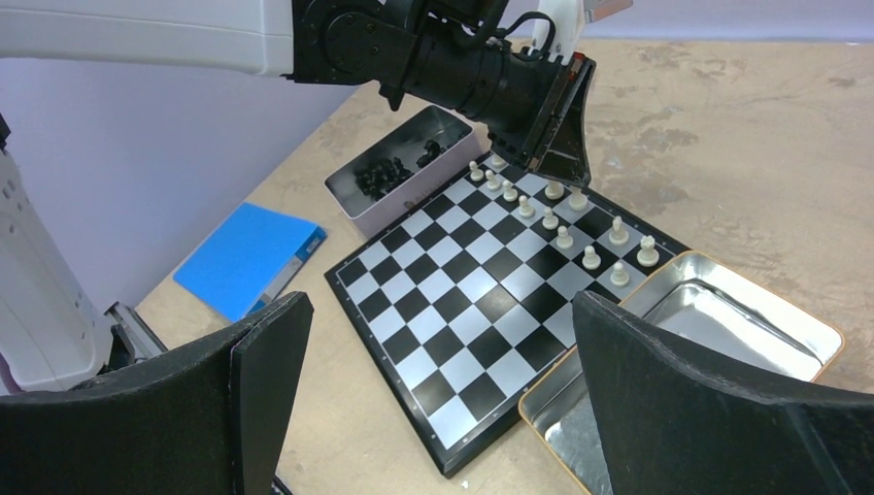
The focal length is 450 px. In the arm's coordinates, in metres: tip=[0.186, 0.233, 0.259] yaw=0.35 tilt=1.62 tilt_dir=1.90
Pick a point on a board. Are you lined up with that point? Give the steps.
Board: pixel (457, 288)
Spot straight below the gripper: (563, 484)
Gap right in the picture: about -0.072 m
Gap up in the picture: about 0.187 m
Picture right, in the arm's axes = (cos(yaw), sin(yaw)) = (cos(0.35), sin(0.35)) = (0.939, 0.343)
Picture up, in the arm's axes = (-sin(yaw), cos(yaw)) = (-0.343, 0.939)
Move = gap right * picture right + gap up * picture up = -0.072 * (0.939, 0.343) + 0.187 * (-0.343, 0.939) = (-0.132, 0.151) m
Target = tip + move = (0.186, 0.233) + (-0.132, 0.151) = (0.054, 0.384) m
Distance to move = sqrt((-0.132)^2 + 0.151^2) = 0.201 m
Lined up (within 0.02 m)? 0.201 >= 0.02, so no
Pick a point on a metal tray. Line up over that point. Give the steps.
Metal tray: pixel (696, 299)
Spot straight below the gripper: (563, 484)
Gap right in the picture: about 0.132 m
Gap up in the picture: about 0.129 m
Picture right, in the arm's axes = (cos(yaw), sin(yaw)) = (cos(0.35), sin(0.35)) = (0.939, 0.343)
Picture up, in the arm's axes = (-sin(yaw), cos(yaw)) = (-0.343, 0.939)
Move = gap right * picture right + gap up * picture up = 0.132 * (0.939, 0.343) + 0.129 * (-0.343, 0.939) = (0.080, 0.166) m
Target = tip + move = (0.186, 0.233) + (0.080, 0.166) = (0.266, 0.399) m
Distance to move = sqrt(0.080^2 + 0.166^2) = 0.184 m
Lined up before the move (within 0.02 m)? 0.184 >= 0.02, so no
